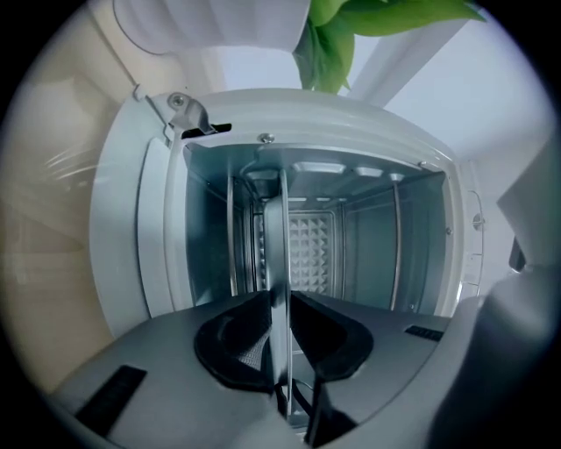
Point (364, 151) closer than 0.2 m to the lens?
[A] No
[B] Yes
B
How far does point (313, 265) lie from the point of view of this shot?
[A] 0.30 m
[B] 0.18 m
A
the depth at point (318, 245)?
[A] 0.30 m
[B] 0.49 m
A
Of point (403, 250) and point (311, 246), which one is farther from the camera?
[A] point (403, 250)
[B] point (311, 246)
B
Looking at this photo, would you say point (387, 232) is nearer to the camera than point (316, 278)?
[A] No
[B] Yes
B
